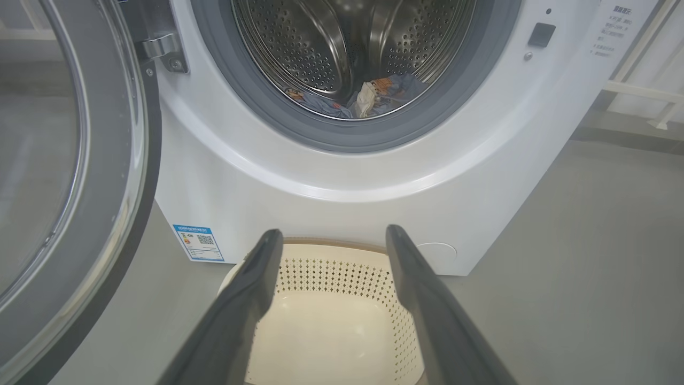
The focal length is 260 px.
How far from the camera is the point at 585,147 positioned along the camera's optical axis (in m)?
1.02

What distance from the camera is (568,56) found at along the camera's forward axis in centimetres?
25.3

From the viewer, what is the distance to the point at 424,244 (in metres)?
0.44

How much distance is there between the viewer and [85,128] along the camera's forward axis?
178 millimetres

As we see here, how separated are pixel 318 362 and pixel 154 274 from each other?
1.154ft

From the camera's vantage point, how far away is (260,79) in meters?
0.31

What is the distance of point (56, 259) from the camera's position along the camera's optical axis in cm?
17.2

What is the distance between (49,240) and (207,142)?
180 mm

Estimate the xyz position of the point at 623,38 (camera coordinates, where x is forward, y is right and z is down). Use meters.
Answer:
(0.236, 0.273, -0.145)

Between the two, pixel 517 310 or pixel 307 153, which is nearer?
pixel 307 153

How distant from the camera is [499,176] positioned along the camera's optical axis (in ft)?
1.14

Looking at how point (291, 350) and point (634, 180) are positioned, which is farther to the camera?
point (634, 180)

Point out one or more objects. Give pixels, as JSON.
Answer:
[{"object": "washing machine door", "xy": [141, 176]}]

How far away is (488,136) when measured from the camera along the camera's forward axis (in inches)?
12.66

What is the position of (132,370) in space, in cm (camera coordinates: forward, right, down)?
(37.4, -31.3, 27.3)

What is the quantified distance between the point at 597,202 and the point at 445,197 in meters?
0.72

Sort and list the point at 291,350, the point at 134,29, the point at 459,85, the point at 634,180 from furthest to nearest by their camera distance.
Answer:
1. the point at 634,180
2. the point at 291,350
3. the point at 459,85
4. the point at 134,29

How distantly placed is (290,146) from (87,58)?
20.7cm
